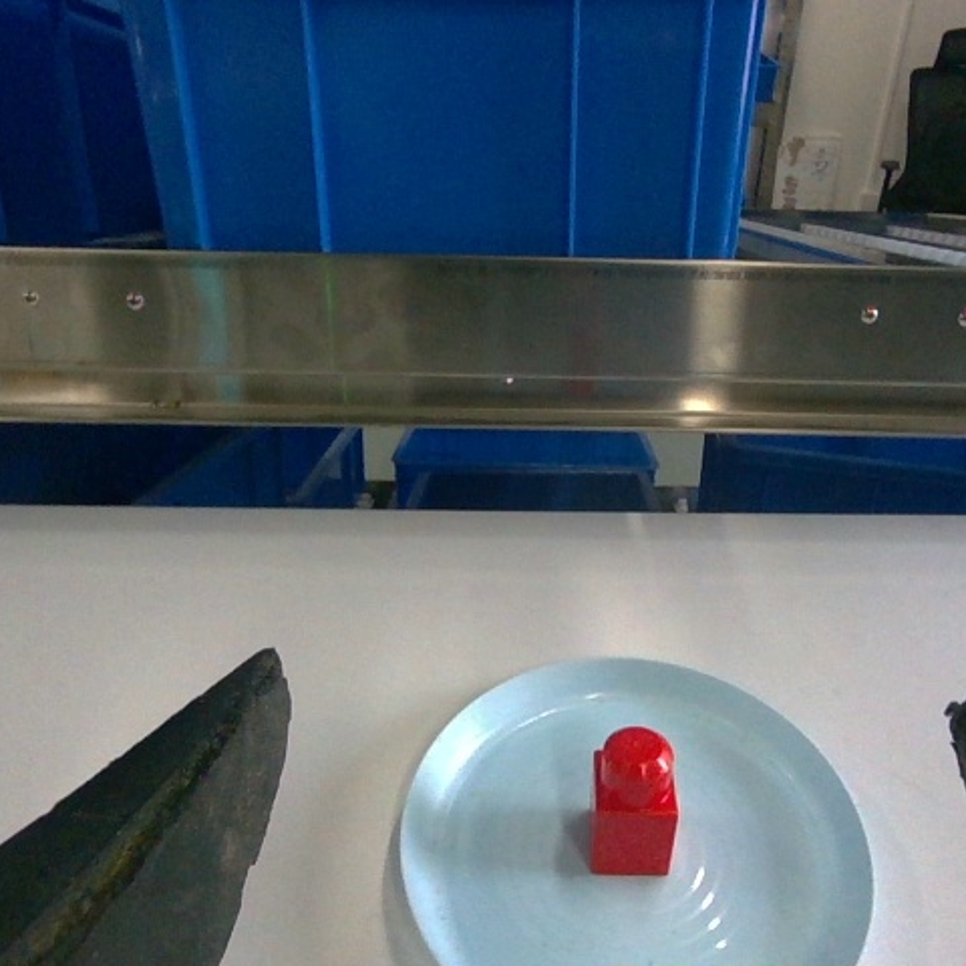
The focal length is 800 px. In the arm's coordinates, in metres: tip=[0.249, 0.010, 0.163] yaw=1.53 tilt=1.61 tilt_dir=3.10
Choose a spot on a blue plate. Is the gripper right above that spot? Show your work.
Blue plate: pixel (500, 848)
Where the gripper would land: below the image
Error right in the image: about -0.029 m
Error up in the image: about 0.138 m
Image right, in the arm's axes = (cos(yaw), sin(yaw)) = (cos(1.53), sin(1.53)) = (0.041, 0.999)
Image up, in the arm's axes = (-sin(yaw), cos(yaw)) = (-0.999, 0.041)
Move = error right * image right + error up * image up = -0.029 * (0.041, 0.999) + 0.138 * (-0.999, 0.041) = (-0.139, -0.023) m
New position = tip + move = (0.249, 0.010) + (-0.139, -0.023) = (0.110, -0.013) m
Length of the move = sqrt((-0.139)^2 + (-0.023)^2) = 0.141 m
Lined up (within 0.02 m)? 0.141 >= 0.02, so no
